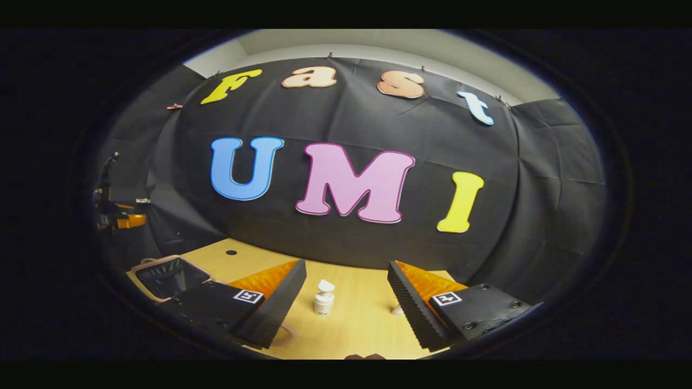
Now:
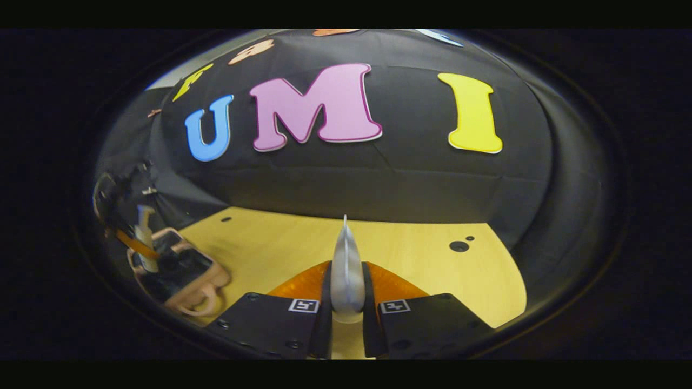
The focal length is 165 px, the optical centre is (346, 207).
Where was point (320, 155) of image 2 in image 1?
[351, 225]
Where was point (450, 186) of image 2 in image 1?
[430, 252]
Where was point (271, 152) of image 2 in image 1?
[311, 215]
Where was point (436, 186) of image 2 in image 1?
[421, 252]
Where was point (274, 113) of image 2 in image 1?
[326, 184]
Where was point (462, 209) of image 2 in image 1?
[434, 265]
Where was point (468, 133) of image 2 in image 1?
[450, 221]
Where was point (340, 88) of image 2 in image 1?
[386, 178]
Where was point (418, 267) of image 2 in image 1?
hidden
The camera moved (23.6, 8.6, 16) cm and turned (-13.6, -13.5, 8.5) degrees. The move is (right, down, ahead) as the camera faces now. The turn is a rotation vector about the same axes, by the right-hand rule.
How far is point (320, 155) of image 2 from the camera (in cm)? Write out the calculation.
Match in image 1: (351, 225)
Lens distortion: too large to triangulate
Depth ≈ 42.6 cm
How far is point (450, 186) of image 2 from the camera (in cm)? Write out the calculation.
Match in image 1: (430, 252)
Lens distortion: too large to triangulate
Depth ≈ 39.5 cm
